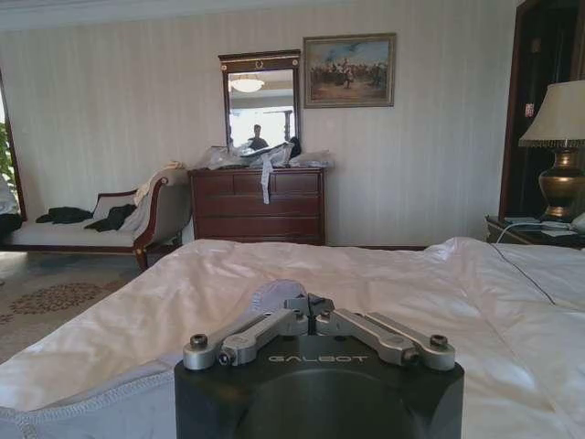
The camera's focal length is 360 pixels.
How far off is the point at (x=185, y=236) from whoever took this picture? Give it in m. Answer: Roughly 3.74 meters.
From the camera's viewpoint, is the point at (x=410, y=222) closer in than the point at (x=497, y=420)? Return a boolean. Answer: False
What's the camera depth reading for the point at (x=414, y=256)? Give it in m. Answer: Roughly 1.45 meters.
Seen from the camera, which is farther off, the point at (x=303, y=166) or the point at (x=111, y=36)? Answer: The point at (x=111, y=36).
